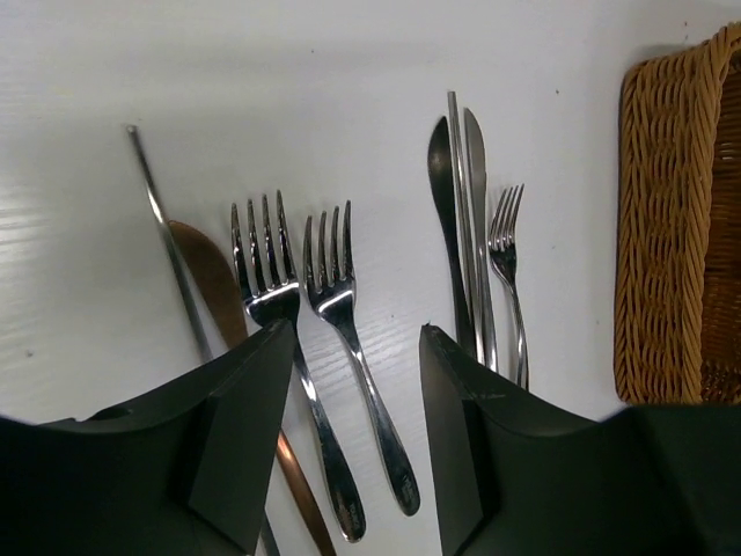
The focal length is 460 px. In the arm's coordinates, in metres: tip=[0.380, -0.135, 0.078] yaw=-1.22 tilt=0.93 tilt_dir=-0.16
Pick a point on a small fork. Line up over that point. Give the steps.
Small fork: at (330, 298)
Going straight down, the gripper lands at: (279, 306)
Error right in the picture: about 0.025 m
Error up in the picture: about 0.002 m
Picture right, in the arm's axes = (cos(yaw), sin(yaw)) = (cos(-1.22), sin(-1.22)) = (0.344, -0.939)
Picture up, in the arm's axes = (-sin(yaw), cos(yaw)) = (0.939, 0.344)
Move = error right * picture right + error up * picture up = 0.025 * (0.344, -0.939) + 0.002 * (0.939, 0.344) = (0.010, -0.023) m
New position = tip + move = (0.380, -0.135) + (0.010, -0.023) = (0.390, -0.158) m
Length of the move = sqrt(0.010^2 + (-0.023)^2) = 0.025 m
Lined up already (within 0.02 m)? 0.025 >= 0.02, so no
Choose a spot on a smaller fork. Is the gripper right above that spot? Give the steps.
Smaller fork: at (503, 251)
Going straight down, the gripper lands at: (279, 306)
Error right in the picture: about 0.142 m
Error up in the picture: about 0.022 m
Picture right, in the arm's axes = (cos(yaw), sin(yaw)) = (cos(-1.22), sin(-1.22)) = (0.344, -0.939)
Picture up, in the arm's axes = (-sin(yaw), cos(yaw)) = (0.939, 0.344)
Move = error right * picture right + error up * picture up = 0.142 * (0.344, -0.939) + 0.022 * (0.939, 0.344) = (0.070, -0.126) m
New position = tip + move = (0.380, -0.135) + (0.070, -0.126) = (0.450, -0.261) m
Length of the move = sqrt(0.070^2 + (-0.126)^2) = 0.144 m
Lined up (within 0.02 m)? 0.144 >= 0.02, so no
